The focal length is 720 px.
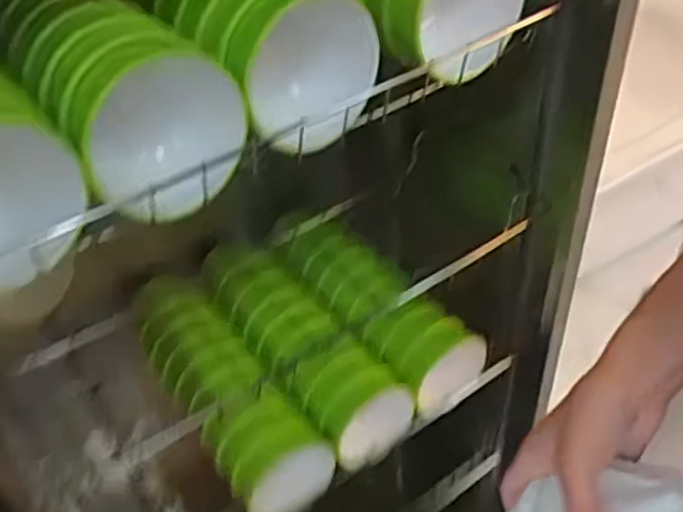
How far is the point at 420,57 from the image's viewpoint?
627 mm

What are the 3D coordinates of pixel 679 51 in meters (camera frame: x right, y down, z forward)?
(0.639, -0.386, 1.377)

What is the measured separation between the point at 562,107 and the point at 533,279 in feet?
0.748

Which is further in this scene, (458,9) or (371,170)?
(371,170)

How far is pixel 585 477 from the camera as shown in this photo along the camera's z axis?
0.420m

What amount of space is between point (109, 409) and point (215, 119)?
653 millimetres

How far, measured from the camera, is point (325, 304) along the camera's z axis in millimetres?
881

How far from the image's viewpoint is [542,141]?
0.754 metres

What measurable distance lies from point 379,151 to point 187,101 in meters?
0.523

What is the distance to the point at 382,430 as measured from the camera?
807 mm

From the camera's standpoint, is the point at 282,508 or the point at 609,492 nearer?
the point at 609,492

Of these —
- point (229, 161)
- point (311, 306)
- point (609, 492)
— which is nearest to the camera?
point (609, 492)

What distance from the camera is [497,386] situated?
2.922 ft

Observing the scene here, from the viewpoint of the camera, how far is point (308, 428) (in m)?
0.782

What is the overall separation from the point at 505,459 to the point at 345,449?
13.04 inches

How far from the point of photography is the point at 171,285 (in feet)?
3.128

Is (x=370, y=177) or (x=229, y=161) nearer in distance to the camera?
(x=229, y=161)

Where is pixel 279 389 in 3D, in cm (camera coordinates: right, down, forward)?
(-6.9, 14.9, 79.4)

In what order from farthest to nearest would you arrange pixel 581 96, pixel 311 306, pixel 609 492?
pixel 311 306
pixel 581 96
pixel 609 492

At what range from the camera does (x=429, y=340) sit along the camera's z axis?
0.850m

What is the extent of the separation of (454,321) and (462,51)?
1.285ft

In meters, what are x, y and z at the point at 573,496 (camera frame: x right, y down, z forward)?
(0.136, 0.141, 0.419)

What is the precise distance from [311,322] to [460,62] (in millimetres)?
402
